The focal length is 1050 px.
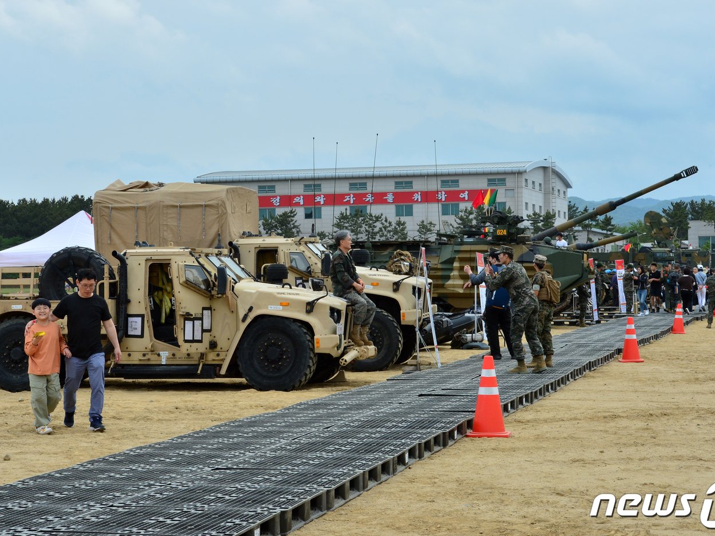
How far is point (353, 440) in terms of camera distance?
9195 millimetres

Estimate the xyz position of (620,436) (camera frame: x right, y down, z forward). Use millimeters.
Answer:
(2547, 1632, 10146)

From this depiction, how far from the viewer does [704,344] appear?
23.0 metres

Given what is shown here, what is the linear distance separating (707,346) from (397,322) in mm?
8280

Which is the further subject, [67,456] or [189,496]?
[67,456]

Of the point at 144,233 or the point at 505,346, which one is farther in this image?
the point at 505,346

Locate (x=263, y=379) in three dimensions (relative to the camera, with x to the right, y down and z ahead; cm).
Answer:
(-125, 149, 1393)

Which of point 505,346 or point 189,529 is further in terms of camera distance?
point 505,346

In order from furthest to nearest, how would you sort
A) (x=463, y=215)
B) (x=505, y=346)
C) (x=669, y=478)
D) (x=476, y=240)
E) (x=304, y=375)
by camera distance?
1. (x=463, y=215)
2. (x=476, y=240)
3. (x=505, y=346)
4. (x=304, y=375)
5. (x=669, y=478)

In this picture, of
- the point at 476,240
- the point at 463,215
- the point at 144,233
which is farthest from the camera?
the point at 463,215

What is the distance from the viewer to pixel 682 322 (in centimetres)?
2714

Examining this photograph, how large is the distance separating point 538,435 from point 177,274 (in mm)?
6019

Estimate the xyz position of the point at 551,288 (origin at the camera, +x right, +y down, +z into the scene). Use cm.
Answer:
(282, 30, 1524)

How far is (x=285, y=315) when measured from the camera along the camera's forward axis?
45.6ft

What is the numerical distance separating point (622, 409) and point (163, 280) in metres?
6.41

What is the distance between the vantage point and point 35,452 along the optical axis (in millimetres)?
9541

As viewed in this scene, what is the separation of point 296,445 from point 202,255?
6.03 metres

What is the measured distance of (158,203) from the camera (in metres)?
18.8

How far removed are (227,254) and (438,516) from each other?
9237 millimetres

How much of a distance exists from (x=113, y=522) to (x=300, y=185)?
73719 mm

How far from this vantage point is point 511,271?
14.9m

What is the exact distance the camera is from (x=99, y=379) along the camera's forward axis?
10.8 m

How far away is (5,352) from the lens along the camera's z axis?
14.5 meters
